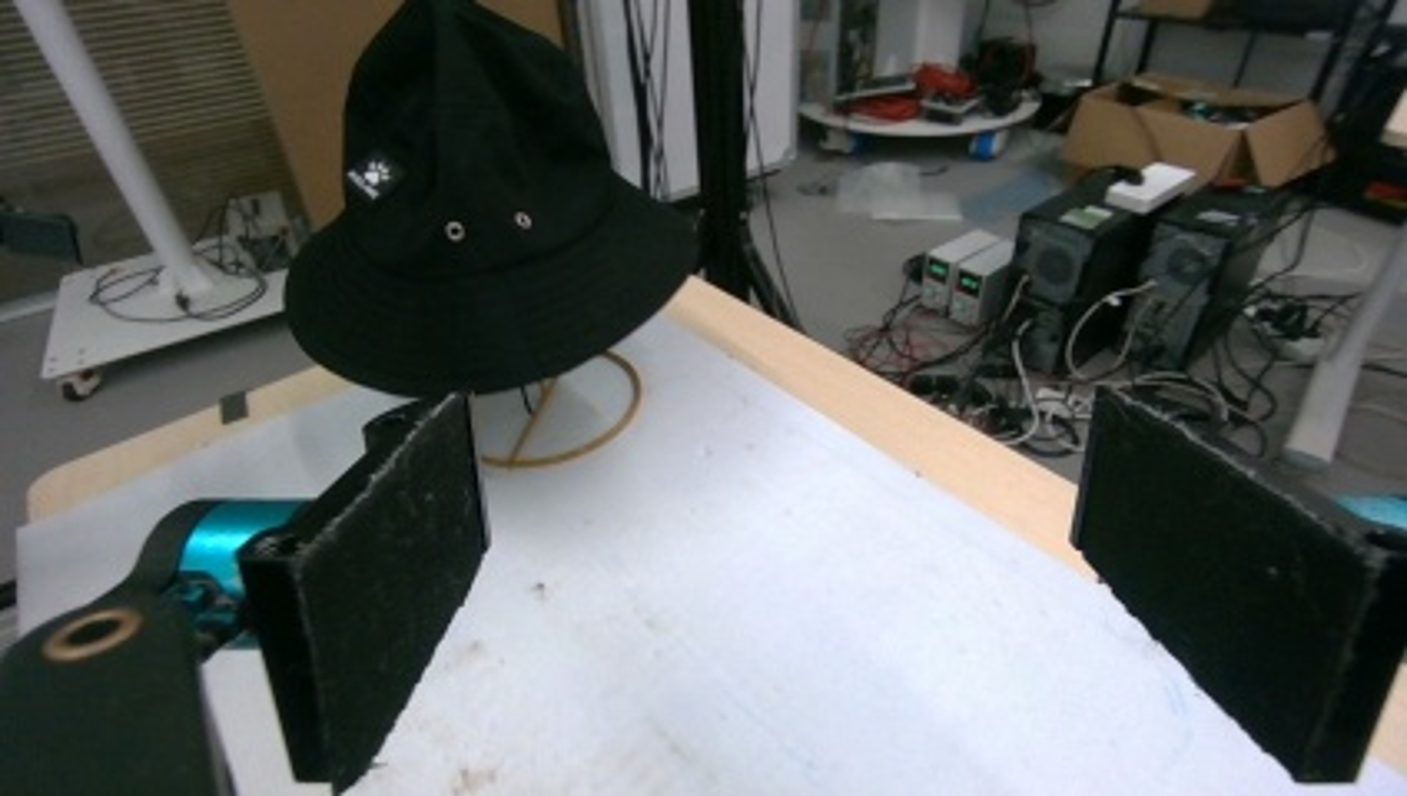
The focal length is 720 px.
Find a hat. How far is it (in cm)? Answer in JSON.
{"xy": [496, 257], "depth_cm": 38.7}
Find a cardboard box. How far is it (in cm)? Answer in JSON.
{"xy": [1239, 134], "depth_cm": 201.9}
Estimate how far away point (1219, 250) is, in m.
1.439
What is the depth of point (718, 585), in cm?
43.4
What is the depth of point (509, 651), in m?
0.405
